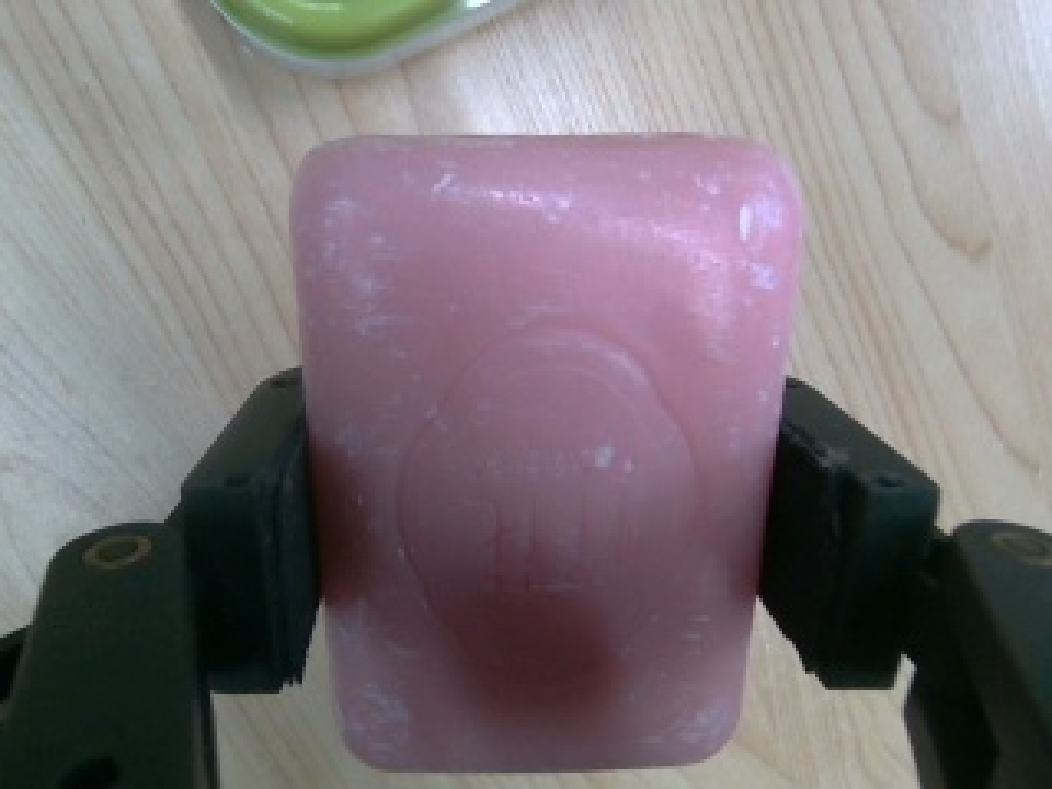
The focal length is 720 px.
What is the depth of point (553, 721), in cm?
7.9
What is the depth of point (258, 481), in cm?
6.6
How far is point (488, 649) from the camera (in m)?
0.077
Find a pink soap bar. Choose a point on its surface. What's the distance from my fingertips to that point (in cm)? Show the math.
Where the fingertips would meet: pixel (545, 435), depth: about 11.2 cm
Pink soap bar: pixel (544, 277), depth: about 6.5 cm
Ahead = object depth - fingertip depth = 6.5 - 11.2 = -4.7 cm
Right of the fingertips: about -0.4 cm
Down from the fingertips: about -1.7 cm
Straight-line distance = sqrt(ahead^2 + right^2 + down^2) = sqrt((-4.7)^2 + (-0.4)^2 + (-1.7)^2) = 5.0 cm
